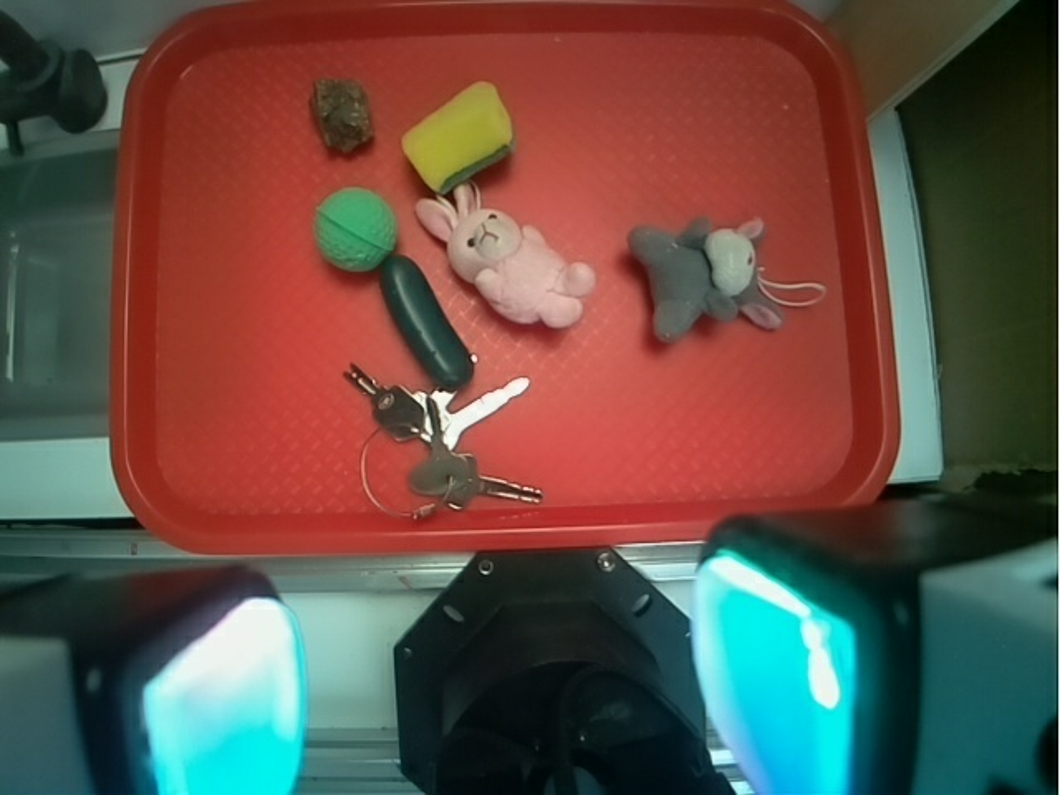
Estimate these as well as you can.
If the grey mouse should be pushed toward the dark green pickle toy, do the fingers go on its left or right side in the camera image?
Right.
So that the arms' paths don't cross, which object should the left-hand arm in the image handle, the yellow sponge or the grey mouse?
The yellow sponge.
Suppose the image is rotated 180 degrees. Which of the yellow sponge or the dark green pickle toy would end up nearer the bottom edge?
The yellow sponge.
